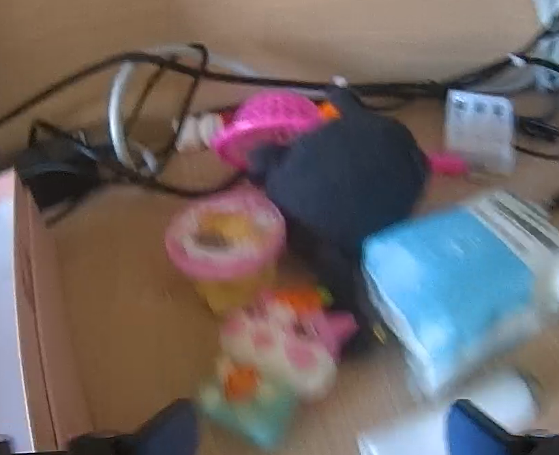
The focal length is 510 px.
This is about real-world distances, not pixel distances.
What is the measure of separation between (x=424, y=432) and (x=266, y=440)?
60mm

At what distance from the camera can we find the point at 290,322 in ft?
0.645

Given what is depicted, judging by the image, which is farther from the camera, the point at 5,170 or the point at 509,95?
the point at 509,95

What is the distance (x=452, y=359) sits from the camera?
0.183m

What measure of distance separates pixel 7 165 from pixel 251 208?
213mm

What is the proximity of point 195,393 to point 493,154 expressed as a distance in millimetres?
243

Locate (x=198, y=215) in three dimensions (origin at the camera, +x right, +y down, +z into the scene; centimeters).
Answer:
(-3.9, -0.6, 24.5)

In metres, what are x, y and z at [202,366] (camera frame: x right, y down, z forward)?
(-0.036, 0.063, 0.226)

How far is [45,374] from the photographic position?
16.5cm

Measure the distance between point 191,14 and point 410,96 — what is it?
179 mm

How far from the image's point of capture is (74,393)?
195 mm

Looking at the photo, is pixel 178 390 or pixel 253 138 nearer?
pixel 178 390

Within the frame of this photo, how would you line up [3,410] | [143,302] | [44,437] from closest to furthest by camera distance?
[44,437]
[3,410]
[143,302]

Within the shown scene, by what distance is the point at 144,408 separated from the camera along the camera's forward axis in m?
0.211

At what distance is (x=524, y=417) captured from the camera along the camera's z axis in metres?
0.175

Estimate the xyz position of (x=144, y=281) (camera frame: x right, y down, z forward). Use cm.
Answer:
(-7.5, 2.9, 27.5)

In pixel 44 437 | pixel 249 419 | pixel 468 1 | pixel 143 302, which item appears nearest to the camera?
pixel 44 437

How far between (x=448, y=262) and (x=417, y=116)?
0.721 feet

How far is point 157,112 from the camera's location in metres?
0.373

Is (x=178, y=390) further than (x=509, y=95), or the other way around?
(x=509, y=95)

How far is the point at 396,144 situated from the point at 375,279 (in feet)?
0.240

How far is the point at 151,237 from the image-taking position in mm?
305

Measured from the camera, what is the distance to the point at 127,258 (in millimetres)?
292
